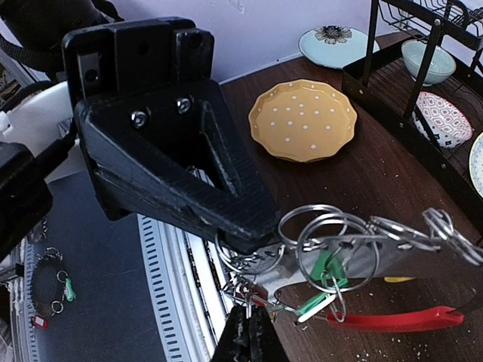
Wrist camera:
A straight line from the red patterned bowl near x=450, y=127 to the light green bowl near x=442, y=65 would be 0.147 m long.
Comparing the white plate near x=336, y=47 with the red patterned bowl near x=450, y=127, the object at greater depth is the white plate.
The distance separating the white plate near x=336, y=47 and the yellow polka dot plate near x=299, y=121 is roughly 0.271 m.
